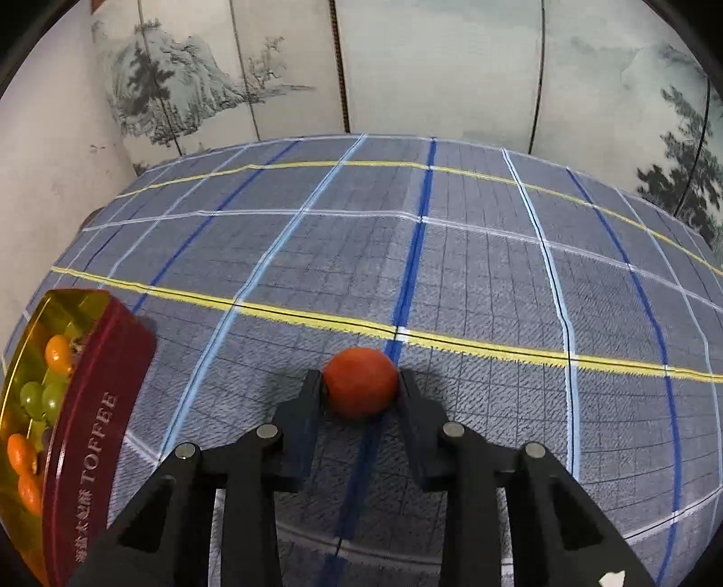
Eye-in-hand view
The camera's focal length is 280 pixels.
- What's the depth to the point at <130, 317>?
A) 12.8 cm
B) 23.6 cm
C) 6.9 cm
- A)
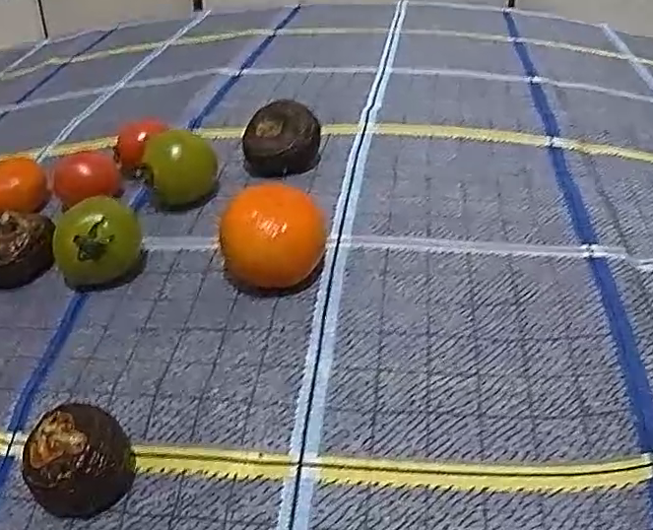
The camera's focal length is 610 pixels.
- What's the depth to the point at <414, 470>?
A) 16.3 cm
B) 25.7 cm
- A)
